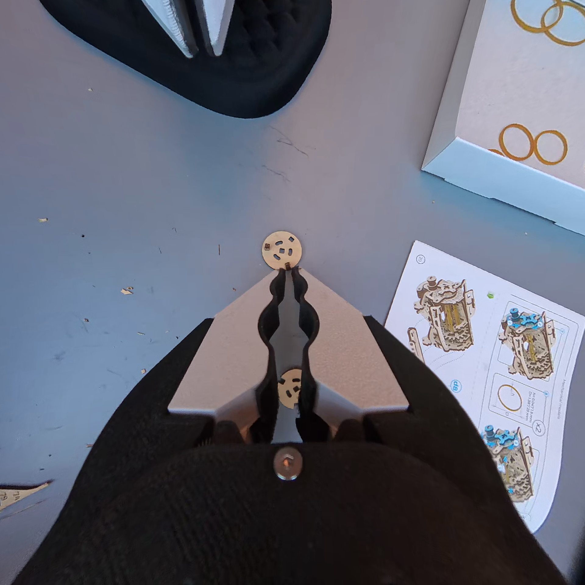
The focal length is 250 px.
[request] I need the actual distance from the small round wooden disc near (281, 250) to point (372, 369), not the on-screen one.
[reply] 10.7 cm.
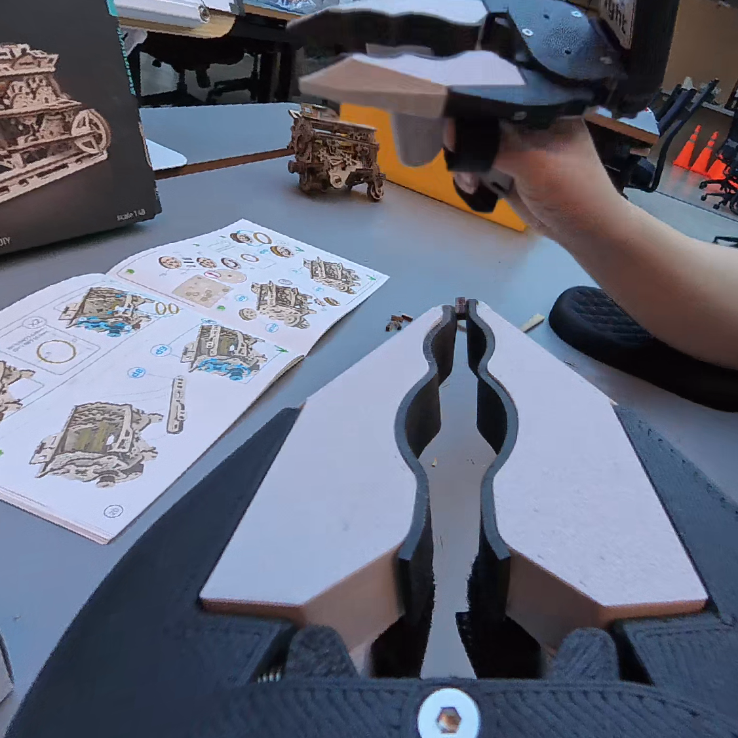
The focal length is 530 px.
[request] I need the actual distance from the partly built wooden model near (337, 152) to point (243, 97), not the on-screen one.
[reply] 393.4 cm.
